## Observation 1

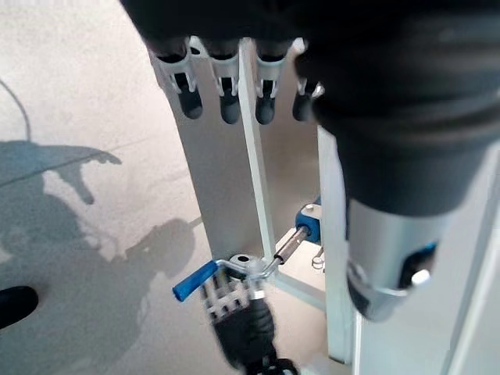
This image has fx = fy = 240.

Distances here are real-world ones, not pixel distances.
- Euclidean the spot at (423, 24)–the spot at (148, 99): 62.6 cm
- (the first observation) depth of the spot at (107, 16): 48.4 cm
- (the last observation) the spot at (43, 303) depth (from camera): 50.1 cm
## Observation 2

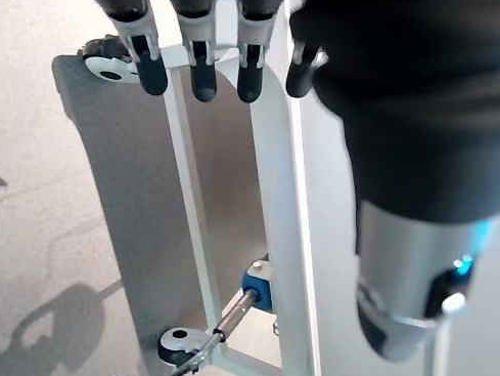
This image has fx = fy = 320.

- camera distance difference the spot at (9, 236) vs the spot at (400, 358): 42.9 cm
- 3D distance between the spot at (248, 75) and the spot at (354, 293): 24.1 cm
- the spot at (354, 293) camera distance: 31.8 cm
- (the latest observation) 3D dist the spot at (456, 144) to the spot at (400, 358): 6.7 cm
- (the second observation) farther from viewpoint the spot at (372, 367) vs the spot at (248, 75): The spot at (372, 367)
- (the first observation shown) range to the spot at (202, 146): 69.6 cm
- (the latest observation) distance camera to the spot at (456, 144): 6.0 cm
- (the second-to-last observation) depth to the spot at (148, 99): 56.9 cm
